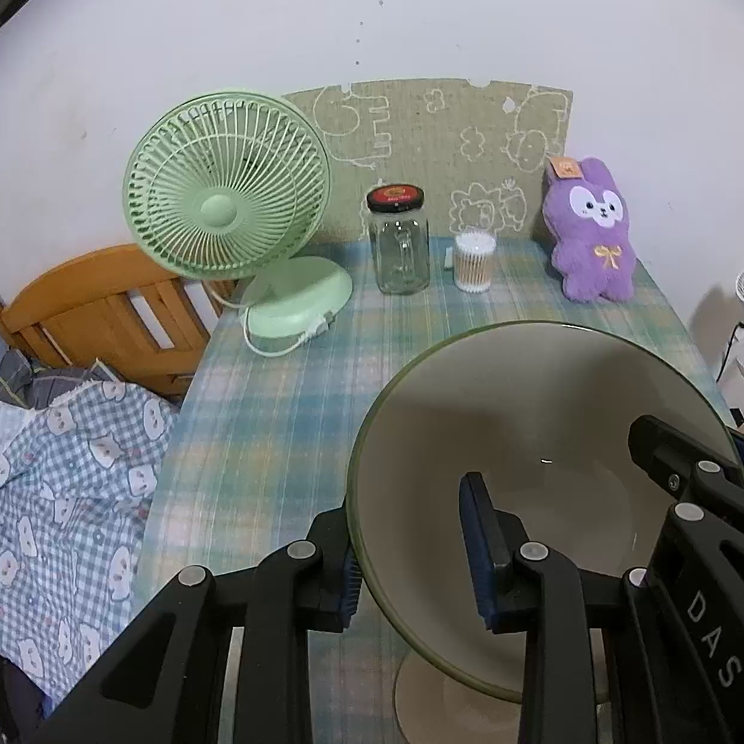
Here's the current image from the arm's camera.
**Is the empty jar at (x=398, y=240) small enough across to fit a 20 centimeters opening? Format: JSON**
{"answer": true}

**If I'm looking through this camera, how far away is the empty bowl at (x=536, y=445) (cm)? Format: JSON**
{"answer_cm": 14.3}

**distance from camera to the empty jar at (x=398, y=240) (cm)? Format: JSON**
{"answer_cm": 42.3}

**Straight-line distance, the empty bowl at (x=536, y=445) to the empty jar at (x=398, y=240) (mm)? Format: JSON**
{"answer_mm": 351}

